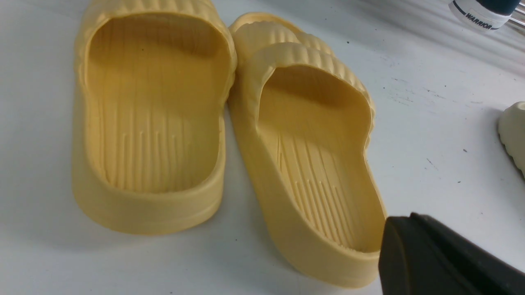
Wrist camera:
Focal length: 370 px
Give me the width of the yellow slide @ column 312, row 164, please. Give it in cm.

Probably around 9.4 cm.

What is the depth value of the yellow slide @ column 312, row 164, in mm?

Somewhere near 258 mm.

